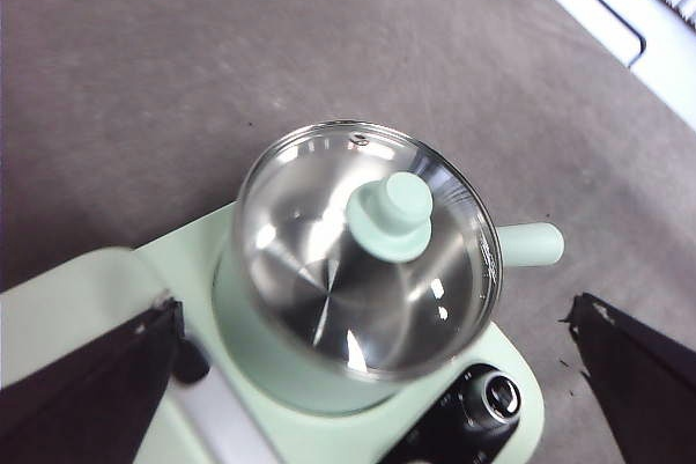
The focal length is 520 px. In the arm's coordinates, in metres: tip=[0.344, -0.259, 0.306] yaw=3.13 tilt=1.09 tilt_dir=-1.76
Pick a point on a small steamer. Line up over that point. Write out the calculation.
Small steamer: at (348, 373)
Where the gripper would land: below the picture
Gap right in the picture ≈ 0.028 m
Gap up in the picture ≈ 0.036 m
Picture right, in the arm's axes = (cos(yaw), sin(yaw)) = (cos(3.13), sin(3.13)) = (-1.000, 0.012)
Picture up, in the arm's axes = (-sin(yaw), cos(yaw)) = (-0.012, -1.000)
Move = gap right × picture right + gap up × picture up = 0.028 × (-1.000, 0.012) + 0.036 × (-0.012, -1.000) = (-0.028, -0.036) m
New position = tip + move = (0.344, -0.259) + (-0.028, -0.036) = (0.316, -0.295) m
Length of the move = √((-0.028)² + (-0.036)²) = 0.046 m
Lined up to begin with (within 0.02 m)? 0.046 ≥ 0.02, so no
